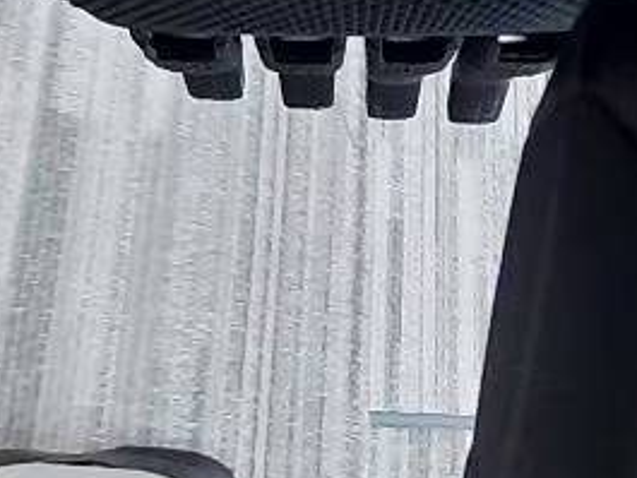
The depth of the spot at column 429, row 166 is 28 inches.
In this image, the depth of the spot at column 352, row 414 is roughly 25 inches.
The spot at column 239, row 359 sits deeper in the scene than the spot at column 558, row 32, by 22 inches.
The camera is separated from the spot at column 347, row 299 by 26 inches.
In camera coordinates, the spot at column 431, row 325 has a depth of 27 inches.
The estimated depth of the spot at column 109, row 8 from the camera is 3 inches.
